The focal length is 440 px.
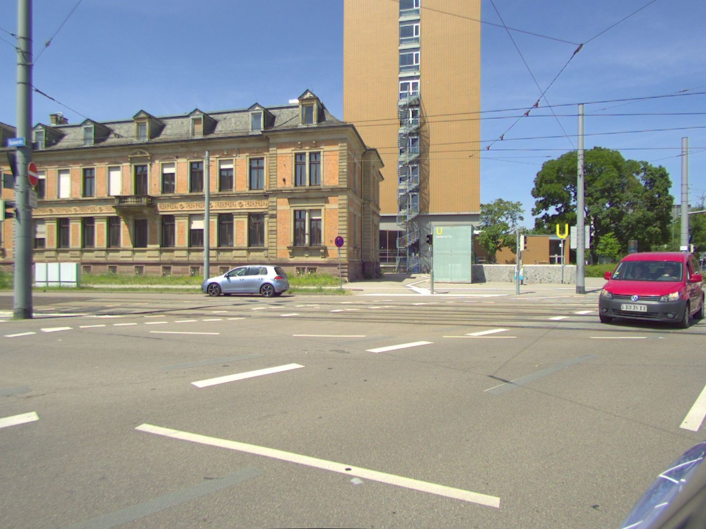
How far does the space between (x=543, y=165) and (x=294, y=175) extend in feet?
202

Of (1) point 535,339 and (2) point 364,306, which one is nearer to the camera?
(1) point 535,339

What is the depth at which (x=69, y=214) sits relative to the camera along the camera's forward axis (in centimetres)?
3627

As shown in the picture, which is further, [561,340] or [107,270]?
[107,270]

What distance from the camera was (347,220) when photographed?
31291 mm

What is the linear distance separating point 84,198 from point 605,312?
38.9 metres

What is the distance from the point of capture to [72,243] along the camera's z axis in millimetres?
36329

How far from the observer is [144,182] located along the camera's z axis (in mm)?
35775

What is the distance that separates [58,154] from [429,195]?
4140 cm

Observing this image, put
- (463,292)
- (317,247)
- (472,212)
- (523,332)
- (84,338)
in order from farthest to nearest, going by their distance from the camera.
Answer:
(472,212)
(317,247)
(463,292)
(523,332)
(84,338)

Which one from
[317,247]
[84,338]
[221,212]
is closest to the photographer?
[84,338]

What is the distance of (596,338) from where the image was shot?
8.71m

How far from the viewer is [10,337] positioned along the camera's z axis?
795cm

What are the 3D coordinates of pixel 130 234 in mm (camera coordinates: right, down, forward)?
(-18551, -2429, 35302)

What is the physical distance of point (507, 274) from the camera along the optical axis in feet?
117

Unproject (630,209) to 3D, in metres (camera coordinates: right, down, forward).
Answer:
(46.99, -9.02, 78.14)

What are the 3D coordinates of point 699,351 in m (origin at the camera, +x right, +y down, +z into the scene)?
(5.51, 1.34, 7.43)

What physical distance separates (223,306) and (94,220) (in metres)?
27.7

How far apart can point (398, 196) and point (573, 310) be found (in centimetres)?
4544

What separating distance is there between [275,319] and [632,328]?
841 centimetres

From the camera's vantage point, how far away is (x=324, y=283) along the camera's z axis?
90.6 ft

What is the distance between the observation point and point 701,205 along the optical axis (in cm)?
4082

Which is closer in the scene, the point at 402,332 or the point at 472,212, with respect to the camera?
the point at 402,332
